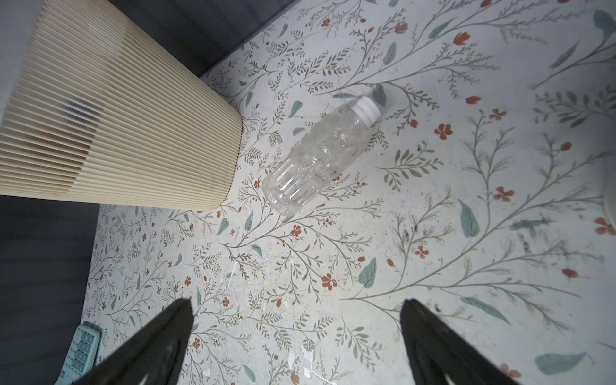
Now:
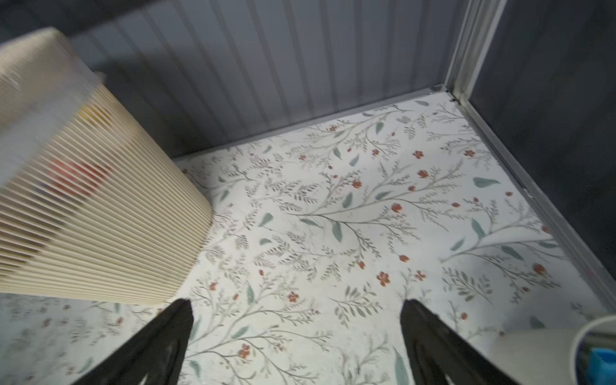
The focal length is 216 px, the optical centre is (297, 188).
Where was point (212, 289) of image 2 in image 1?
[256, 186]
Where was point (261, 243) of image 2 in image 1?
[294, 133]
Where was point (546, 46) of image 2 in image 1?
out of view
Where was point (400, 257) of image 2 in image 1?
[468, 100]
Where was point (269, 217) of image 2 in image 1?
[299, 104]
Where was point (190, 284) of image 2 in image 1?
[237, 187]
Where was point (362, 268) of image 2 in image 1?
[414, 126]
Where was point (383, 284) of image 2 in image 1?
[443, 137]
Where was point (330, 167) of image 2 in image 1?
[363, 21]
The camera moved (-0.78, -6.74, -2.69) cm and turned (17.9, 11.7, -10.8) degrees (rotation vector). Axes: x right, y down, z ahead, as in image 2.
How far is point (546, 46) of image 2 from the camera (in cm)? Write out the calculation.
Same point in image 1: out of view, so can't triangulate
Estimated depth ~ 28.6 cm
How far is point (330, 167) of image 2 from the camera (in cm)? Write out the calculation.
Same point in image 1: (363, 21)
Lens distortion: small, but non-square pixels can throw off triangulation
Estimated depth ~ 41.3 cm
